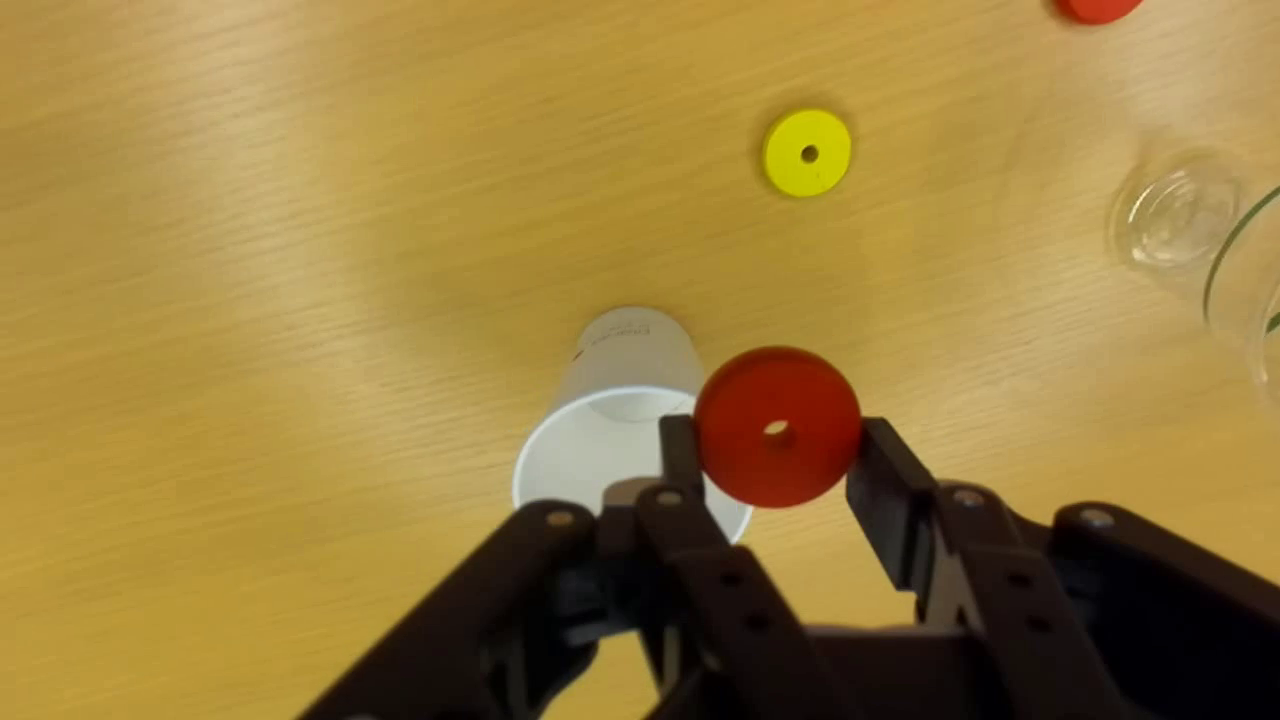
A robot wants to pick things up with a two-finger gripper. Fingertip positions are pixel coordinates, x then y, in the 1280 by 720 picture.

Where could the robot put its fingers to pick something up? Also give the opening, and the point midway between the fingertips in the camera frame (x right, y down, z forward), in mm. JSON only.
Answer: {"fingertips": [[754, 199], [852, 96]], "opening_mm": 57, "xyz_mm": [68, -92, 313]}

